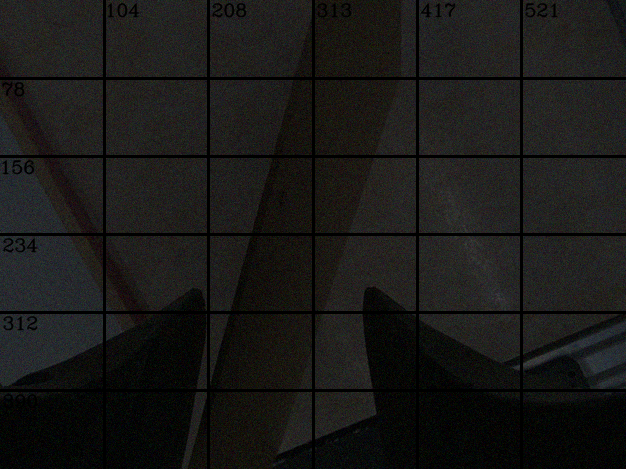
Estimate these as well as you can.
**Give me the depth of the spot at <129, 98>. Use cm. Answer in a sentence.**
The depth is 40.6 cm.

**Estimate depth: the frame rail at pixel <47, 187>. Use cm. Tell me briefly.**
Close to 41.3 cm.

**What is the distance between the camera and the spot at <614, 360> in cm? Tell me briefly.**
About 41.9 cm from the camera.

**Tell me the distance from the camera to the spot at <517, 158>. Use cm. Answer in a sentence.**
It's roughly 39.4 cm from the lens.

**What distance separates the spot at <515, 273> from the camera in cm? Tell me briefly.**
41.2 cm from the camera.

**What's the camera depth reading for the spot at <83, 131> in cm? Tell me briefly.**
Around 41.4 cm.

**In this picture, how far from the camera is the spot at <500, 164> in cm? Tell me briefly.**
Looks like 39.6 cm.

